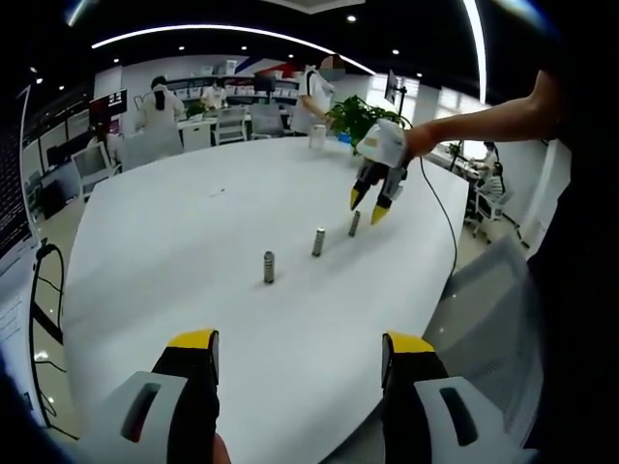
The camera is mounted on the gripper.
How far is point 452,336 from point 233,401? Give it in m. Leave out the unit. 0.368
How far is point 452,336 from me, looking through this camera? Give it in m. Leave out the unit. 0.273
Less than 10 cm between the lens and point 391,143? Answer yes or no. no
